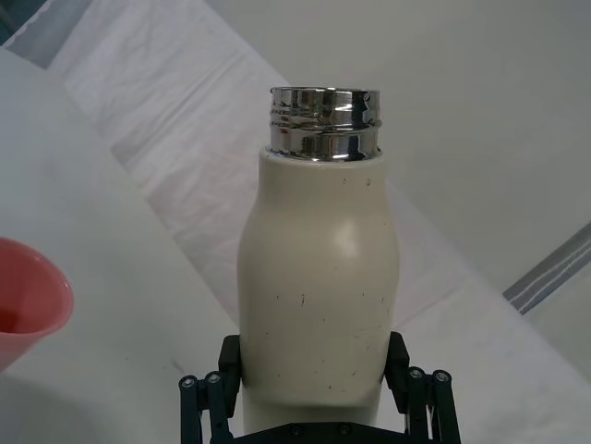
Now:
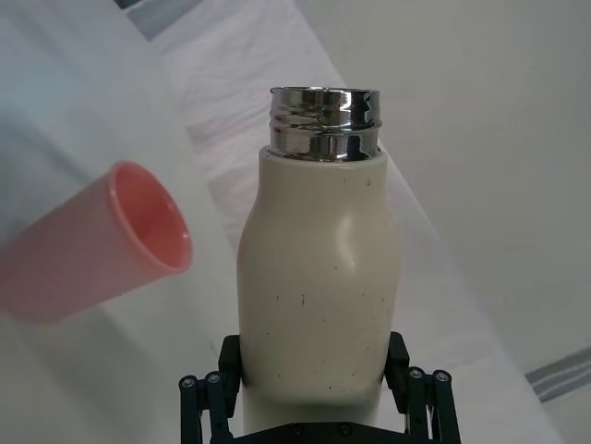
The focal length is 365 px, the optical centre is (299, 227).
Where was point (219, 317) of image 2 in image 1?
[180, 332]
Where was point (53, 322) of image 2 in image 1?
out of view
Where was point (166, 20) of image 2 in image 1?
[58, 38]
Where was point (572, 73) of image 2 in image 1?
out of view
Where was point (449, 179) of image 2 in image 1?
[389, 120]
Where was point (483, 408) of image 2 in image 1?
[465, 337]
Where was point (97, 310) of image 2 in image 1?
[12, 382]
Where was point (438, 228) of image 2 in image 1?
[391, 171]
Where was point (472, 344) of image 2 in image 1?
[441, 280]
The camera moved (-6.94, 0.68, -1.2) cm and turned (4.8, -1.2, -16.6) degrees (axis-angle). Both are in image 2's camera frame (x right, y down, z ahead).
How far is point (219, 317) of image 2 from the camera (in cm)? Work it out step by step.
In image 1: (180, 332)
Lens distortion: small
Corrected for the turn = (180, 332) rotated by (-4.8, 1.2, 16.6) degrees = (156, 326)
Shift in x = 156 - 219 = -63 px
Pixels from centre = 156 - 299 = -143 px
Depth = (focal length * move right - pixels from centre * move ahead) / shift = (365 * (-6.94) - (-143) * (-1.2)) / (-63) = (-2533.1 - 171.6) / (-63) = -2704.7 / (-63) = 42.9 cm
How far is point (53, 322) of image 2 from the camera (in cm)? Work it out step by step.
In image 1: out of view, so can't triangulate
Depth: about 20.2 cm
